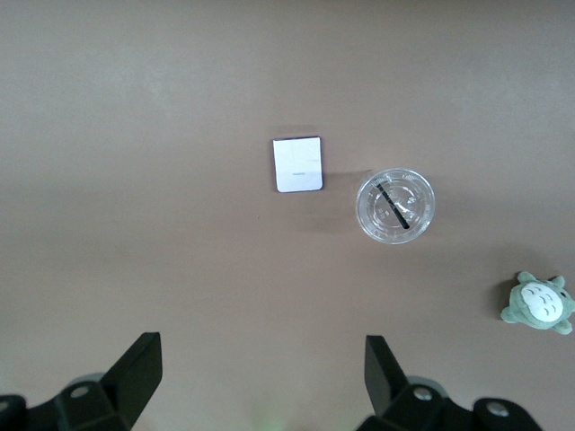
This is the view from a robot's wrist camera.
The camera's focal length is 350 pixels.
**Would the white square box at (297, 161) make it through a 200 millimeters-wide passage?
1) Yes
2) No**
1)

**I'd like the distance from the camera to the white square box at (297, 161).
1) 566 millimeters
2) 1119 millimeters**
1)

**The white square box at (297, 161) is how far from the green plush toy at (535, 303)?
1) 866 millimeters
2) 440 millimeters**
2)

